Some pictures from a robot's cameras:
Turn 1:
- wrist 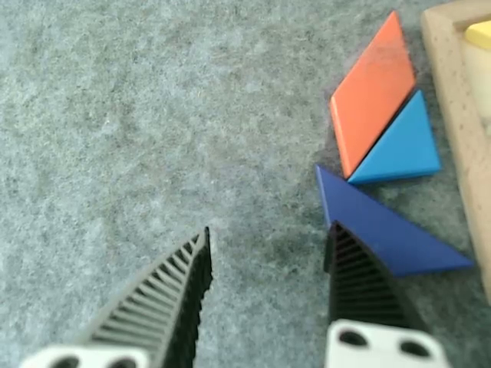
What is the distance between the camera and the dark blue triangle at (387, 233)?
Approx. 0.130 metres
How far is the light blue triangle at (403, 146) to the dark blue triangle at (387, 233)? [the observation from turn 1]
Approx. 0.035 metres
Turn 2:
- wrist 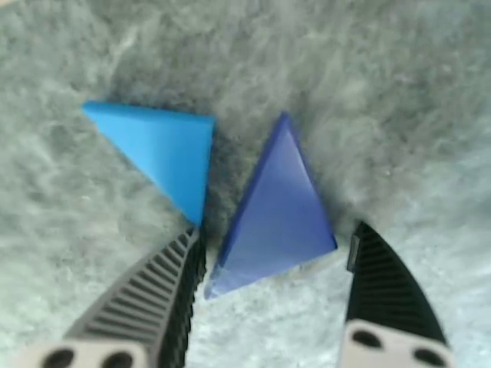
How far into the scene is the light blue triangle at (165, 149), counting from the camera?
Approx. 0.107 metres
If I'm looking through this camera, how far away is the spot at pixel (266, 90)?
Approx. 0.105 metres
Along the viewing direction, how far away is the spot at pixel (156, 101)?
Approx. 0.106 metres
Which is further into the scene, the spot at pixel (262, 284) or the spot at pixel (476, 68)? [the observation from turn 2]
The spot at pixel (262, 284)
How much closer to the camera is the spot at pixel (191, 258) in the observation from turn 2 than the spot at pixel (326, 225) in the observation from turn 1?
0.036 metres
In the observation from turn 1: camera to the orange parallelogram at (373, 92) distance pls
Approx. 0.145 metres
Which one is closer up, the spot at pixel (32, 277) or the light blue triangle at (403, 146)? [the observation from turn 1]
The light blue triangle at (403, 146)
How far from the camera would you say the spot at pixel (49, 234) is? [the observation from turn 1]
Approx. 0.178 metres
